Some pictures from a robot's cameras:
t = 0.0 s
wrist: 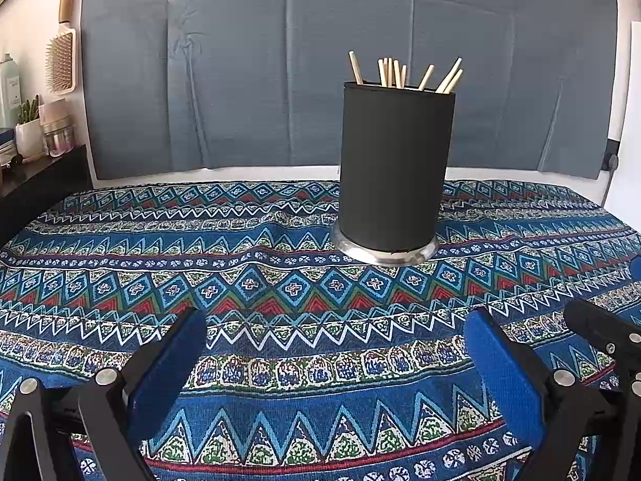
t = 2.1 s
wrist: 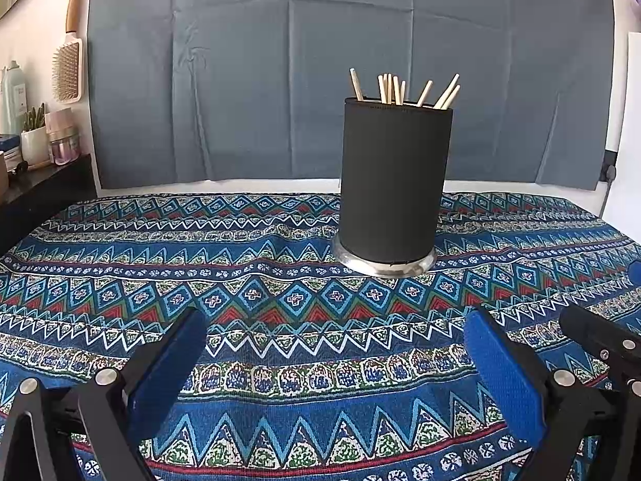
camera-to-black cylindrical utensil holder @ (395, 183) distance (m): 0.282
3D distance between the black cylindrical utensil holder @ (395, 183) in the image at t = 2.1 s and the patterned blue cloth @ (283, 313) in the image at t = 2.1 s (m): 0.149
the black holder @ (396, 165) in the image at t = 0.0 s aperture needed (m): 0.100
